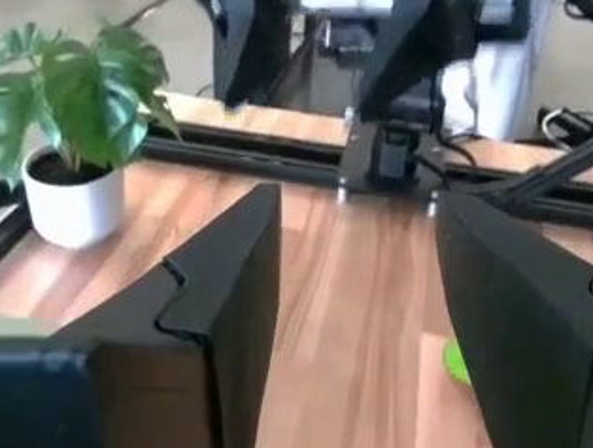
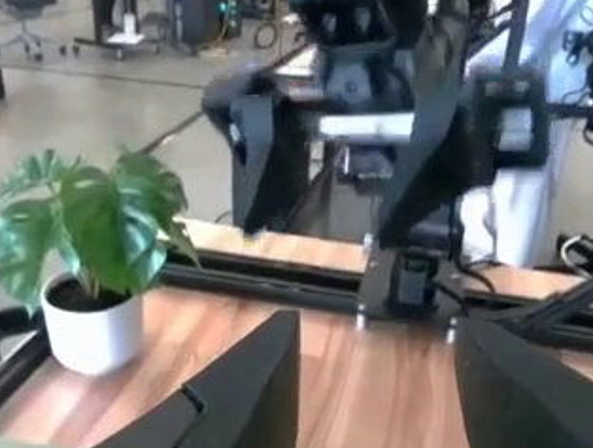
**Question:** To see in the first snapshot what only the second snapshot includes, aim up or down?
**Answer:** Up

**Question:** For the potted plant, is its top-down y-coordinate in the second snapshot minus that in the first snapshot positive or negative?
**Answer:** Positive

